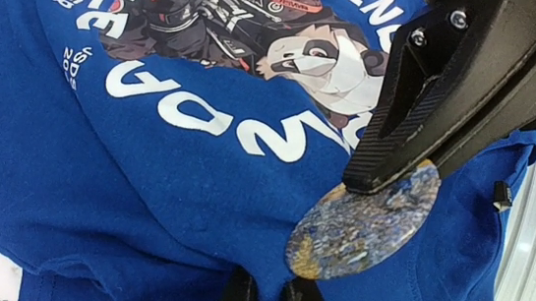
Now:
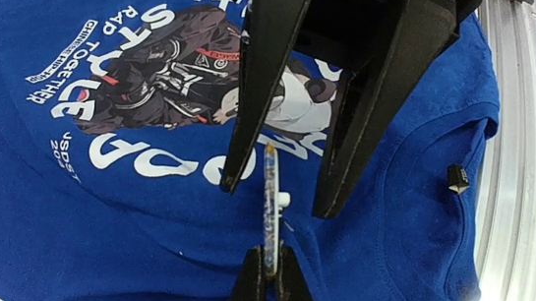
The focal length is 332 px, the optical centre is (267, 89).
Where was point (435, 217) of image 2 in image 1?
[469, 231]
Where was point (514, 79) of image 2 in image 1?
out of view
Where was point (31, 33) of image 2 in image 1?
out of view
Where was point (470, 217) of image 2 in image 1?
[503, 240]
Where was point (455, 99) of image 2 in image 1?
hidden
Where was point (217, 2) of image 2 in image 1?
out of view
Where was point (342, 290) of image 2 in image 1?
[367, 289]
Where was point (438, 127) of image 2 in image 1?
hidden
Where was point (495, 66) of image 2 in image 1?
out of view
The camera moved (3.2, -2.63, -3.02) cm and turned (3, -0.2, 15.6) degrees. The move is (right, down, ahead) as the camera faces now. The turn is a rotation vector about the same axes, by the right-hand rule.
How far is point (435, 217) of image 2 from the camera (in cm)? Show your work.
Match in image 1: (469, 231)
Lens distortion: too large to triangulate
Estimated depth ≈ 18.8 cm
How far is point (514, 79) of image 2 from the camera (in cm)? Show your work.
Match in image 1: out of view, so can't triangulate
Estimated depth ≈ 26.9 cm
